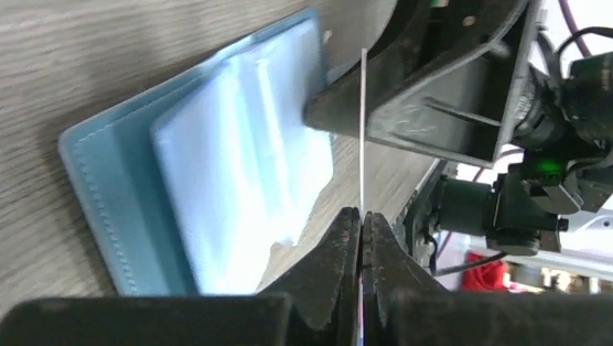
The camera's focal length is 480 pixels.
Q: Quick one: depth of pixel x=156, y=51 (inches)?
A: Approximately 6.6 inches.
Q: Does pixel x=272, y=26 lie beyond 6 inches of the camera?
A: yes
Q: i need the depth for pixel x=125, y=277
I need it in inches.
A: Roughly 6.3 inches from the viewpoint.
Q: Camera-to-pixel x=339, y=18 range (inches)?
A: Depth: 11.1 inches.
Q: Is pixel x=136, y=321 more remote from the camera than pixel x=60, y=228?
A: no
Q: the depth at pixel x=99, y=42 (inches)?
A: Close to 5.8 inches.
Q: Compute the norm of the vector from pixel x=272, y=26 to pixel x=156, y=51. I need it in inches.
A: It's about 2.8 inches.
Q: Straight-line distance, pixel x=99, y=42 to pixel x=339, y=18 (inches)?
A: 6.5 inches or so.
